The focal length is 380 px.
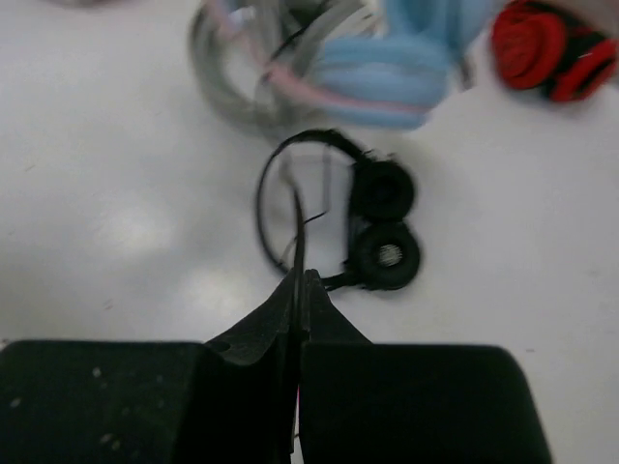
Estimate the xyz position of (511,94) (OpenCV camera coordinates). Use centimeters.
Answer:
(26.3, -18.4, 51.3)

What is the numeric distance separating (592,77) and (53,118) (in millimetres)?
624

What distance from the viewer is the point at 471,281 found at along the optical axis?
411 millimetres

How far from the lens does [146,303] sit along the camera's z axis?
13.94 inches

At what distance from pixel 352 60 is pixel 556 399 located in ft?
1.260

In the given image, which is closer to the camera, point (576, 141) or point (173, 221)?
point (173, 221)

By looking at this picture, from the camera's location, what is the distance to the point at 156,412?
0.030 metres

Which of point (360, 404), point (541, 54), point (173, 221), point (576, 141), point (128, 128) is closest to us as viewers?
point (360, 404)

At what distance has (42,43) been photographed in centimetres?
42.8

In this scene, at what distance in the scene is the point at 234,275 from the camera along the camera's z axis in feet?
1.231

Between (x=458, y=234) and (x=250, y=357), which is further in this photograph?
(x=458, y=234)

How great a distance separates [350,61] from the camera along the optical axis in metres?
0.238

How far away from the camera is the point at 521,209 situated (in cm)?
45.2

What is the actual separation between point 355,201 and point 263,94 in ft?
0.586

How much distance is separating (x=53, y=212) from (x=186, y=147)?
144 millimetres

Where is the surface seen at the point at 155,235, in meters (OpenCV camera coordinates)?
(-0.162, 0.006, 0.376)

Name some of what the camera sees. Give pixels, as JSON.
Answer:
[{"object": "thin dark cable", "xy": [300, 236]}]

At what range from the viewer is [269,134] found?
1.425 ft
